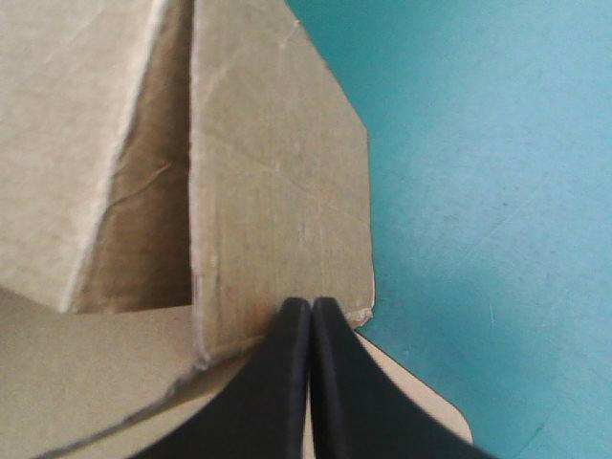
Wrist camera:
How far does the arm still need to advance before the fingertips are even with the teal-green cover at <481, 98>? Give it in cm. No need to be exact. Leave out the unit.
16

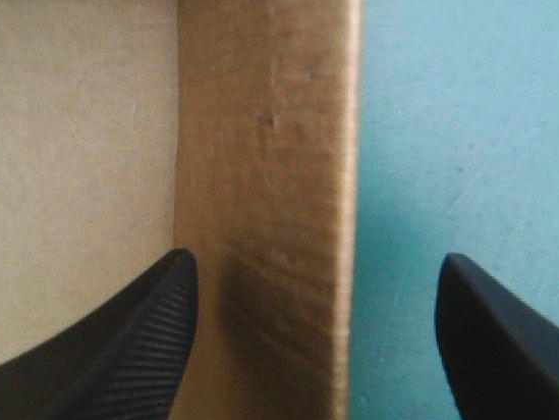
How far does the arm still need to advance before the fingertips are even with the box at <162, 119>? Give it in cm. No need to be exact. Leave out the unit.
7

